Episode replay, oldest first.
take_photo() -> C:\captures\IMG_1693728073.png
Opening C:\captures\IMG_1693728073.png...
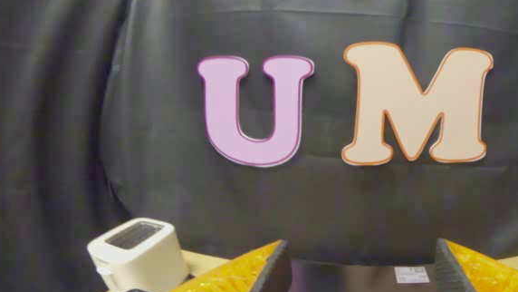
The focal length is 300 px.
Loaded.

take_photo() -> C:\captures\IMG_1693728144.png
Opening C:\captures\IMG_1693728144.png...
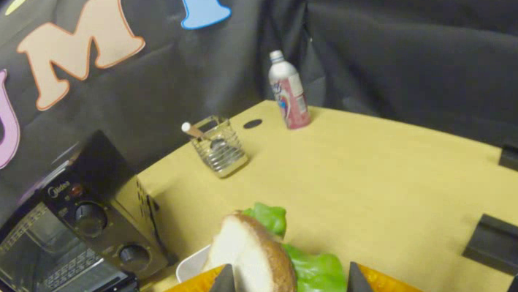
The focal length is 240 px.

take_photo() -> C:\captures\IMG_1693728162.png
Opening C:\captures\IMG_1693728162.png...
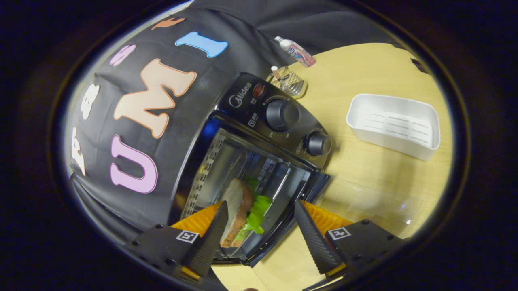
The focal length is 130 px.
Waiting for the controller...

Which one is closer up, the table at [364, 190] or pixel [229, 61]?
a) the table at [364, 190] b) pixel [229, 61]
a)
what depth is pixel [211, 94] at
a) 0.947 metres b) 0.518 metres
b)
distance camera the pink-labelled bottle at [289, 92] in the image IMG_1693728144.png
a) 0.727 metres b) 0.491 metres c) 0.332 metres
b)
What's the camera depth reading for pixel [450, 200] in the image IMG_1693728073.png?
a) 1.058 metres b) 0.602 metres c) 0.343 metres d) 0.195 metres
b)
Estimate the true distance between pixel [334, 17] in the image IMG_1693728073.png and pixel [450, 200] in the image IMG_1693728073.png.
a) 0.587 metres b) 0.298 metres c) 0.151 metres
a)
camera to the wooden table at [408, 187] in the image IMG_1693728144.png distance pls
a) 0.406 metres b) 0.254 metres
b)
